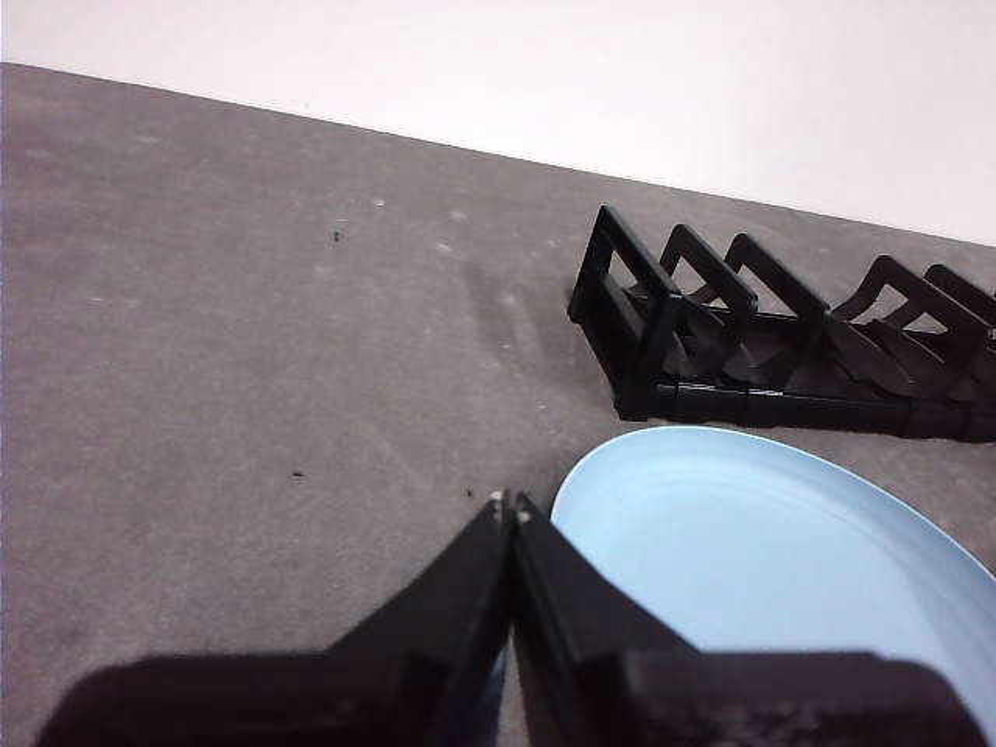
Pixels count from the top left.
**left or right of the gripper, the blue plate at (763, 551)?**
right

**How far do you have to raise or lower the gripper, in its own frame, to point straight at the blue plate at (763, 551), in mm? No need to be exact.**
down 116 mm

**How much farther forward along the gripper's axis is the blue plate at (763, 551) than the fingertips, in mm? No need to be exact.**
about 158 mm

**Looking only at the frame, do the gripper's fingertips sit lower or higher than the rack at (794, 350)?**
lower

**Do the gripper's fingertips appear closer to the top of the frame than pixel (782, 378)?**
no

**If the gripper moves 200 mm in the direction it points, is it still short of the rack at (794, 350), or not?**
yes

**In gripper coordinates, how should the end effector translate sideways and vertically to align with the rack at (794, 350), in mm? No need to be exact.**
right 162 mm, down 57 mm

